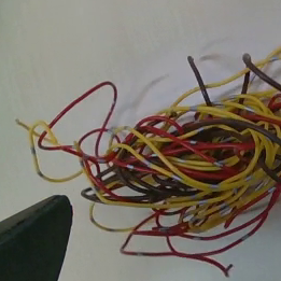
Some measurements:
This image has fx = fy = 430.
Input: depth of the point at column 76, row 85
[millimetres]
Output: Estimated at 229 mm.
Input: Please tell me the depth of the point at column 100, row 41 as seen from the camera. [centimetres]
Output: 21.8 cm.
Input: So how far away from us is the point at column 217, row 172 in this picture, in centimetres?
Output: Depth: 15.8 cm.
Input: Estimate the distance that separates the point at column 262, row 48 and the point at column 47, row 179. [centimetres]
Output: Approximately 13.8 cm.
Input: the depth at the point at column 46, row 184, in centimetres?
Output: The camera is 24.8 cm from the point at column 46, row 184.
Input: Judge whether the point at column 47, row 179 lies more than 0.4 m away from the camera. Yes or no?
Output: No
